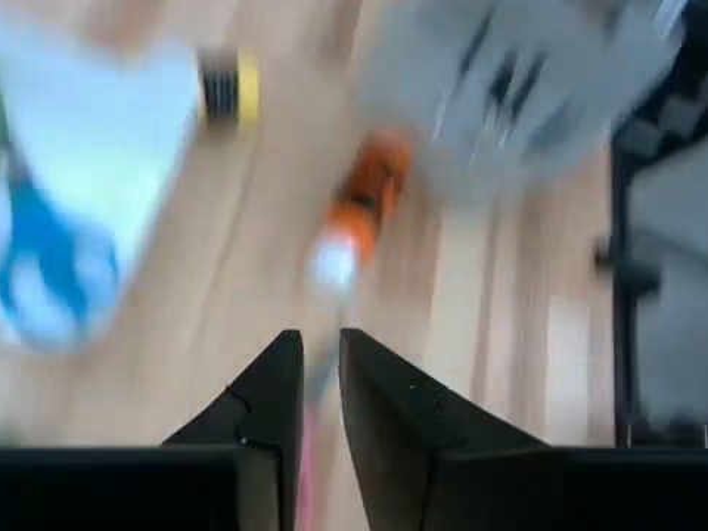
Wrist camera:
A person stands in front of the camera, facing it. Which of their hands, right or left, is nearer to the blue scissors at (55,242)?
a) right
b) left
a

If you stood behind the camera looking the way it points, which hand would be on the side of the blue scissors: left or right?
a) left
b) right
a

